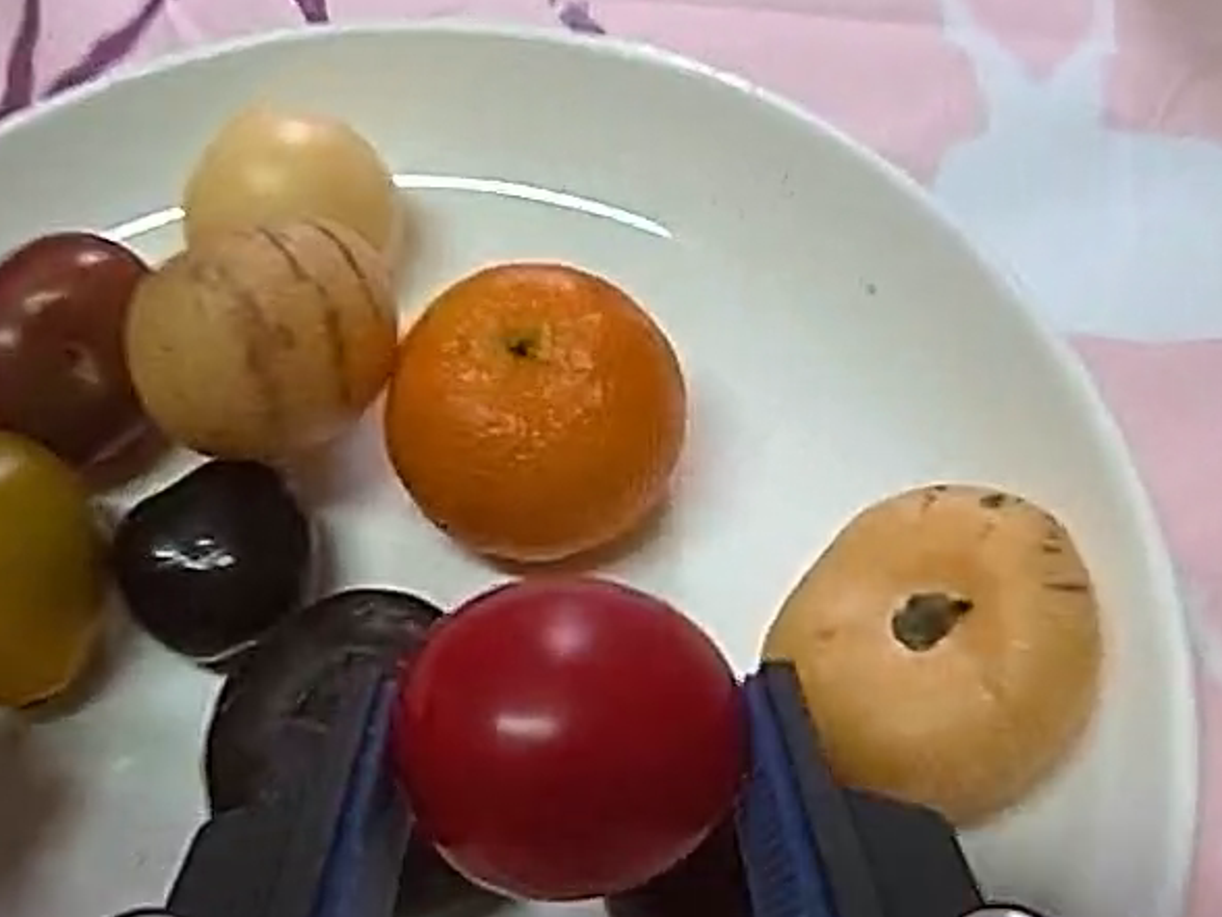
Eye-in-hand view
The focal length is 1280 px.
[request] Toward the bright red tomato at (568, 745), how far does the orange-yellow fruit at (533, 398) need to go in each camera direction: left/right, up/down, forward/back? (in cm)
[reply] 0.6 centimeters to the right / 2.8 centimeters down / 7.6 centimeters back
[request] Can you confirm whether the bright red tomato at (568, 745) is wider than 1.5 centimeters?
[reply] Yes
